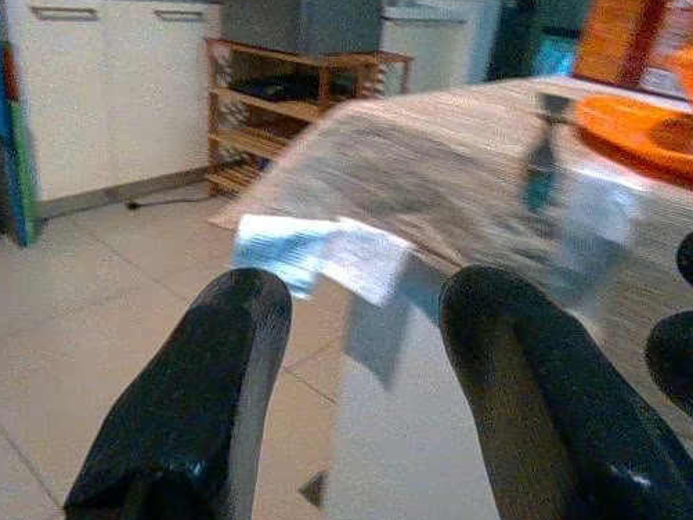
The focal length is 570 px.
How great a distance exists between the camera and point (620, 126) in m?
0.359

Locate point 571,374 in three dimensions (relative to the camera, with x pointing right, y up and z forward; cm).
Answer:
(2.7, -1.4, 6.9)

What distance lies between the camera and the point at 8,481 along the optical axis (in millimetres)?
864

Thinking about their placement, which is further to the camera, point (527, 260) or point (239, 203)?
point (239, 203)

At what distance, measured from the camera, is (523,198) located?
13.04 inches

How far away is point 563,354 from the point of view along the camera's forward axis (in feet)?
0.235

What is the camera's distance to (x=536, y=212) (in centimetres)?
33.0

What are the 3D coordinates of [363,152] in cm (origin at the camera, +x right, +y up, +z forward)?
(1.2, 7.5, 39.2)

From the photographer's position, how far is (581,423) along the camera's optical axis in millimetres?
63

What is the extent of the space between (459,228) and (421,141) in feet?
0.204

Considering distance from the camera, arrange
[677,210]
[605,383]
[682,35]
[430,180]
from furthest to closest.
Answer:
[682,35]
[430,180]
[677,210]
[605,383]

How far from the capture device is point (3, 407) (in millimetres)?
978

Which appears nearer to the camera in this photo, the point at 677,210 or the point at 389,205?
the point at 677,210

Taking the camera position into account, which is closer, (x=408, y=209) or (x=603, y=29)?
(x=408, y=209)

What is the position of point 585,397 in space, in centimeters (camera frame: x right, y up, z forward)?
(2.7, -1.6, 6.5)

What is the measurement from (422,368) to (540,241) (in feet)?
0.510

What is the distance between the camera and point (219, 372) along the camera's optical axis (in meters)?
0.067

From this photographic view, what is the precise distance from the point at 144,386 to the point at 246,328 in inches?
0.60

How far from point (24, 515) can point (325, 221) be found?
2.438 ft

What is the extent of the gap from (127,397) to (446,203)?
12.37 inches

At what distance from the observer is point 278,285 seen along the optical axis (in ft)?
0.327

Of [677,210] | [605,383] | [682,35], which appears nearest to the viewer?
[605,383]

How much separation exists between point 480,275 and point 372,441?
17.36 inches
